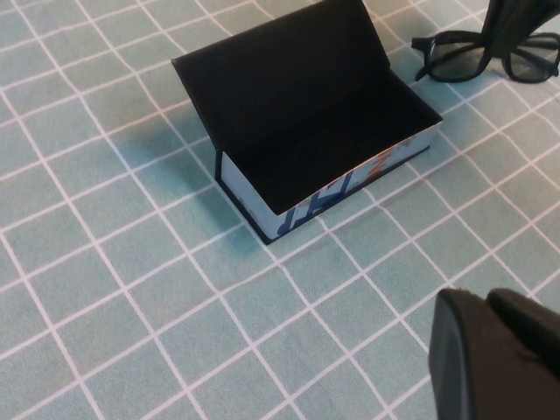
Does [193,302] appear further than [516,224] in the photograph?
No

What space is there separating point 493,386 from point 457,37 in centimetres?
45.4

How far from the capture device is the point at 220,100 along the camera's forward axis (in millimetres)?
342

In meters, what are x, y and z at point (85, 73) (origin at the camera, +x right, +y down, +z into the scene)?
(-0.147, -0.110, 0.409)

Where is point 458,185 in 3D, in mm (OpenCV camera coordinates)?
(135, -24, 397)

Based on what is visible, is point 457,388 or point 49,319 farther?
point 49,319

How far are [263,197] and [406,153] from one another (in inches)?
4.93

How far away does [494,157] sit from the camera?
1.355 ft

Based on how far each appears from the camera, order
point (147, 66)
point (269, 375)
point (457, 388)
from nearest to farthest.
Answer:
point (457, 388) < point (269, 375) < point (147, 66)

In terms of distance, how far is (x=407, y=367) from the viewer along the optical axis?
0.324 meters

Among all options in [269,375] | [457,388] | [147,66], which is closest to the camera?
[457,388]

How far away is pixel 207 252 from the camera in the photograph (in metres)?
0.347

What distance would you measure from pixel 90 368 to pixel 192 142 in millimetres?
171

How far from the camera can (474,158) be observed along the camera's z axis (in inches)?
16.15

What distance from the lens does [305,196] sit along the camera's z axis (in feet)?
1.123

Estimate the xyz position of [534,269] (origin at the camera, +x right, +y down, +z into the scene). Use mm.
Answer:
(178, 36, 369)

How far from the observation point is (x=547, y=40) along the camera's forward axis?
48.6 centimetres

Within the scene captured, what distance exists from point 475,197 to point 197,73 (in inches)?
8.63

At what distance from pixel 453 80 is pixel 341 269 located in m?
0.206

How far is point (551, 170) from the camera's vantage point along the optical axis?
0.413m

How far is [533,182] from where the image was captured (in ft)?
1.331

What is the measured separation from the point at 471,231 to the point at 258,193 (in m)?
0.158

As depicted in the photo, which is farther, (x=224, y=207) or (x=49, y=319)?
(x=224, y=207)
